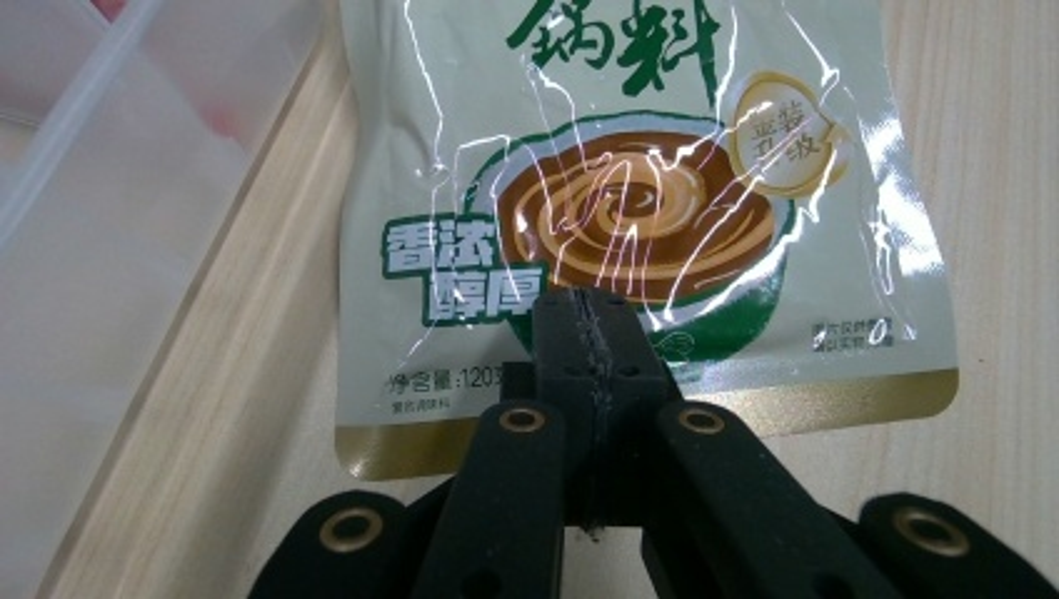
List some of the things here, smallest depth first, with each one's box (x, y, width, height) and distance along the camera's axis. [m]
clear plastic bin: [0, 0, 322, 597], 0.084 m
green sauce packet: [337, 0, 622, 479], 0.119 m

